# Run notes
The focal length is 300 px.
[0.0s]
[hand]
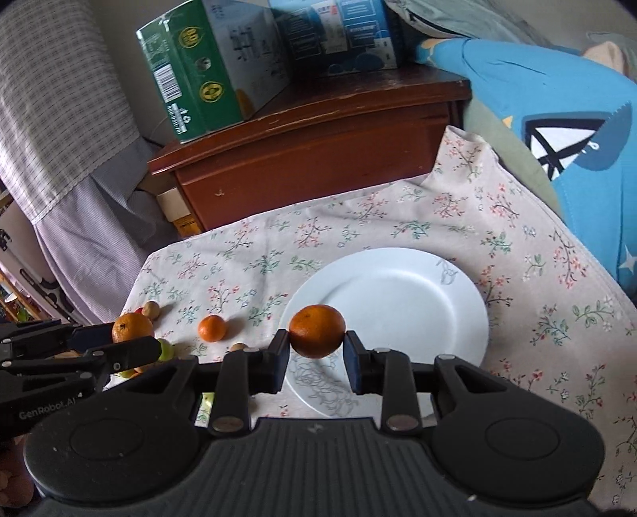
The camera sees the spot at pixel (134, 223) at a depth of 579 millimeters.
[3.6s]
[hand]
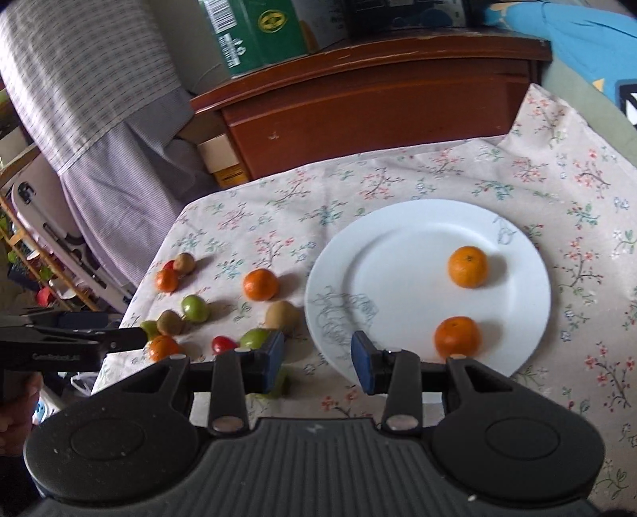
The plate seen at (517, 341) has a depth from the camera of 171 millimeters.
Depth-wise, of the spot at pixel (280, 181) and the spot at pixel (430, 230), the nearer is the spot at pixel (430, 230).
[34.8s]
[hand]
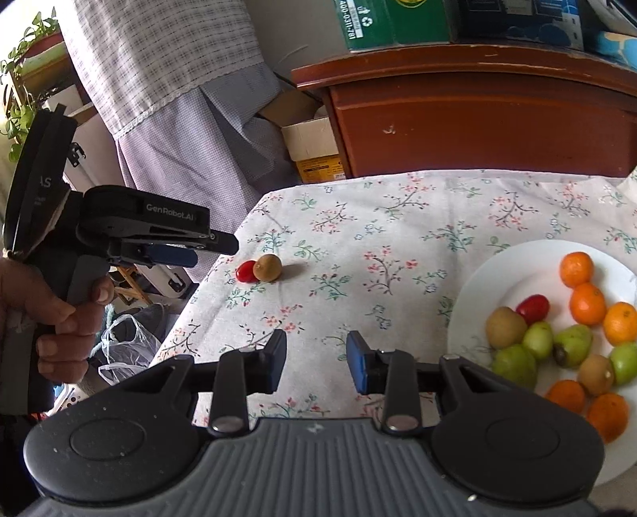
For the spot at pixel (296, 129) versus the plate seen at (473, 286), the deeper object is the spot at pixel (296, 129).
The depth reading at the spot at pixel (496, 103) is 239 millimeters.
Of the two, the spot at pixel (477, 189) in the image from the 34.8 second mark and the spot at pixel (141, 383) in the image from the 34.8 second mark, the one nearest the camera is the spot at pixel (141, 383) in the image from the 34.8 second mark.
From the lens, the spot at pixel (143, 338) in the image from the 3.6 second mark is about 209 millimeters away.
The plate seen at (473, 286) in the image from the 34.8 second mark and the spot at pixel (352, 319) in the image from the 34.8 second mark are 100 millimeters apart.
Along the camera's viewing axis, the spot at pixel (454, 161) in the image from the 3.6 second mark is 340 millimeters out.
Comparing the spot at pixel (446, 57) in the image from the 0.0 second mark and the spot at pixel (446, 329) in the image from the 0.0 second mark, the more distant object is the spot at pixel (446, 57) in the image from the 0.0 second mark.
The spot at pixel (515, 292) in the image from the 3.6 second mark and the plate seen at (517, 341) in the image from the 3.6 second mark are 45 millimeters apart.
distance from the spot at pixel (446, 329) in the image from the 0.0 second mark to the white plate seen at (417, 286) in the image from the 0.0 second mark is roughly 61 millimeters
